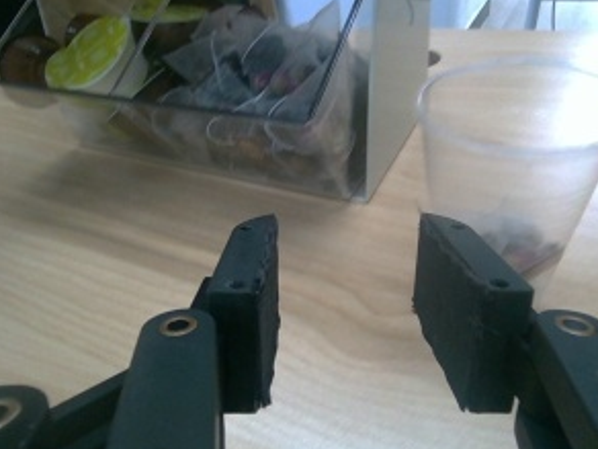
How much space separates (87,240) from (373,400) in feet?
0.658

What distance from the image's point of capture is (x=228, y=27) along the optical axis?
28.7 cm

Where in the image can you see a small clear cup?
(527,158)

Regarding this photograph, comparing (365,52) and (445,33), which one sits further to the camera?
(445,33)

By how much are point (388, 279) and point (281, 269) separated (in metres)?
0.056

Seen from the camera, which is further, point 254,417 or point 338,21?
point 338,21

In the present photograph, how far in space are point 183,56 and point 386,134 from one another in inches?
5.37

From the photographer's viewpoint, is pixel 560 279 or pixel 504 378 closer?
pixel 504 378

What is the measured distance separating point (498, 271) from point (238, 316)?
0.045 m

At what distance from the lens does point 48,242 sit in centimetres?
28.4

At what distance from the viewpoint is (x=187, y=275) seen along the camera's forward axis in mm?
242

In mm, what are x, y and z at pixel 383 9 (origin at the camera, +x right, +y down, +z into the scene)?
(44, -110, 226)

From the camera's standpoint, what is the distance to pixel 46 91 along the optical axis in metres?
0.271

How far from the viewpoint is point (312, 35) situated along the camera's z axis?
0.268m

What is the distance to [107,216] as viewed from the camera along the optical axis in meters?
0.295

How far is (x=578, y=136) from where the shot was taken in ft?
0.523

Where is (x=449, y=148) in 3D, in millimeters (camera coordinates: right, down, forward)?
(49, -25, 144)

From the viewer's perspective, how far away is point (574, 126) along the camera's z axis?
161 mm
